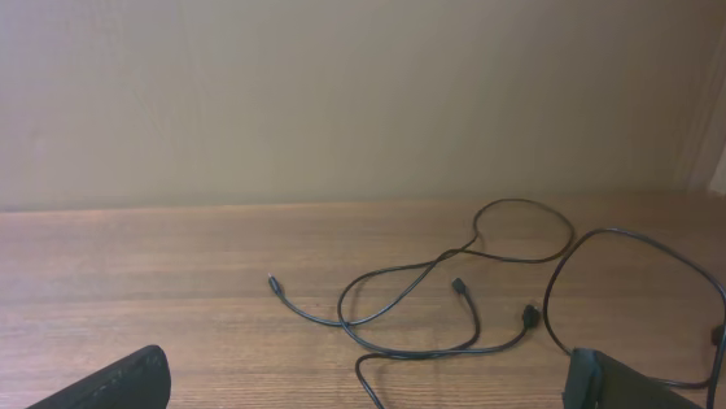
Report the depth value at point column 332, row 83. approx. 58.9 centimetres
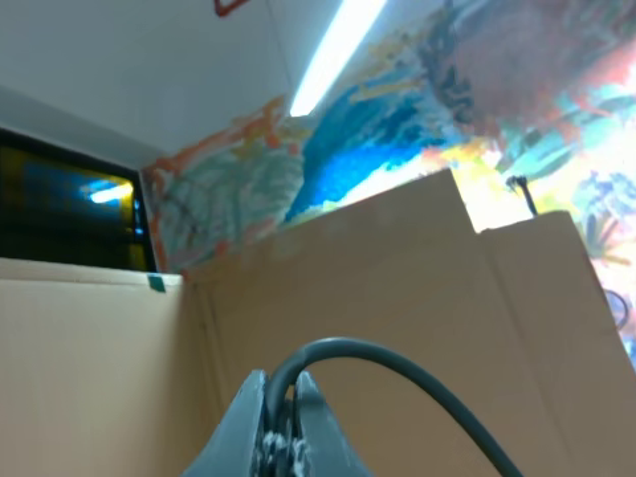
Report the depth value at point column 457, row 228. approx. 86.5 centimetres
